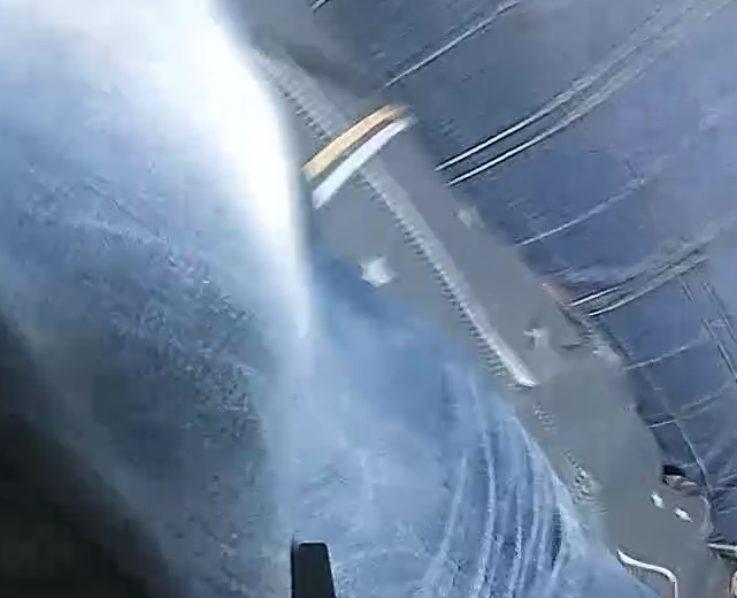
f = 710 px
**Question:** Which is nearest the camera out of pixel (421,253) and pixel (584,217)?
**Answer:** Pixel (421,253) is closer to the camera.

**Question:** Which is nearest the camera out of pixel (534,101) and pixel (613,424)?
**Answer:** Pixel (534,101) is closer to the camera.

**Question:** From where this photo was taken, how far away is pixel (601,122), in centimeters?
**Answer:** 43.2 cm or so.

